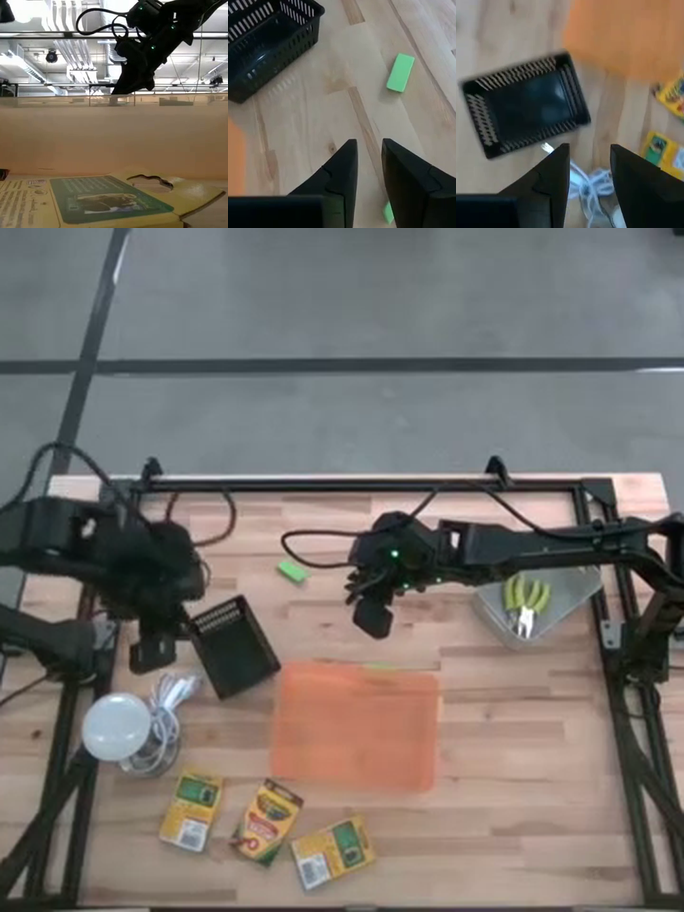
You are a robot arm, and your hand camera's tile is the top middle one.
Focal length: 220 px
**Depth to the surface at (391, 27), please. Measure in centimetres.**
Around 30.1 cm.

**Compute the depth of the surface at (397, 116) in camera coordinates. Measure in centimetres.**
Around 24.9 cm.

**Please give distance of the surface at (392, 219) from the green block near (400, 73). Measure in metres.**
Around 0.160 m.

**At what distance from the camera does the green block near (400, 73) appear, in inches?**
Around 10.2 in.

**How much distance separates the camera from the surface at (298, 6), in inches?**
Around 11.3 in.

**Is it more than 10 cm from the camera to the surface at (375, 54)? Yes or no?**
Yes.

